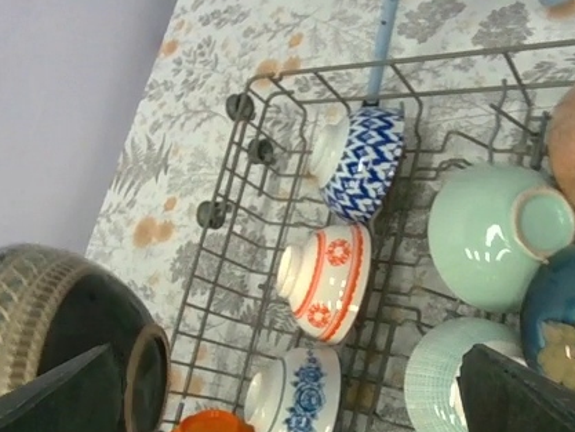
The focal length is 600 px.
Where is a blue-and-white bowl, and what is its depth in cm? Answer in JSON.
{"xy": [357, 149], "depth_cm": 51.9}
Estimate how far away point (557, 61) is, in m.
0.54
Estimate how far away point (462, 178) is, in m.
0.46
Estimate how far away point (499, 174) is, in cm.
44.2
